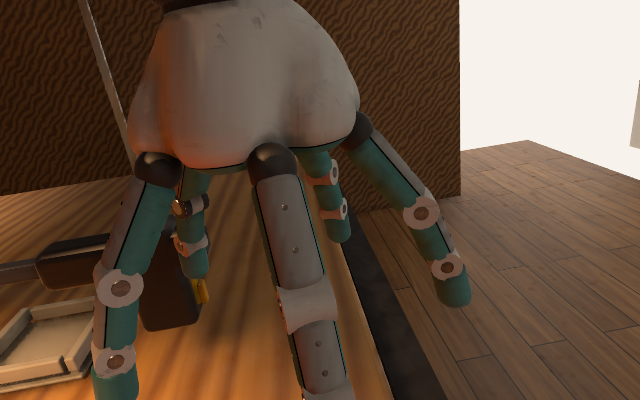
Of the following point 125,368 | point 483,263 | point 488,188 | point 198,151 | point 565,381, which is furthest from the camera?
point 488,188

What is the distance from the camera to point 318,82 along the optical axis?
0.147 metres

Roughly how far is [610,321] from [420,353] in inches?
53.58

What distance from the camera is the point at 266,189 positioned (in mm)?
138

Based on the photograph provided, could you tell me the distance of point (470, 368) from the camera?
139.0 centimetres

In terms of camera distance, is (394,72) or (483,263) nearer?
(483,263)

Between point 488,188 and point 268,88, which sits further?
point 488,188

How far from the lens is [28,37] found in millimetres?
2130

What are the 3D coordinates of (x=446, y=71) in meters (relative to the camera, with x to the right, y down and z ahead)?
(0.777, -0.790, 2.447)

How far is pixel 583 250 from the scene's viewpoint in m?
1.953

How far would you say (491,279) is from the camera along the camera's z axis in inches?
72.46

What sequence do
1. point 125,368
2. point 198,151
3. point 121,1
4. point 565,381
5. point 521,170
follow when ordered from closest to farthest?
point 198,151 < point 125,368 < point 565,381 < point 121,1 < point 521,170

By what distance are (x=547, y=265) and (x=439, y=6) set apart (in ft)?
5.059

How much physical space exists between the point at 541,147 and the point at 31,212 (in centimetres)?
363.5

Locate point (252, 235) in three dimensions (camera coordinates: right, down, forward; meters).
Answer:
(-0.149, 0.078, 0.879)

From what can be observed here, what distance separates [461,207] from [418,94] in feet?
2.547

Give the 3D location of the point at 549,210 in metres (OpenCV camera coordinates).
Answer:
(1.373, 0.063, 2.383)

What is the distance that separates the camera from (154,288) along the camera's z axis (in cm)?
46.6

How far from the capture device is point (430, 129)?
2568 mm

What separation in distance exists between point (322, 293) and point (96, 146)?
8.620ft

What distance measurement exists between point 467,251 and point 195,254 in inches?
79.81

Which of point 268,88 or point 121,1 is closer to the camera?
point 268,88

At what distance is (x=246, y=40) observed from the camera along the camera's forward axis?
0.464 feet
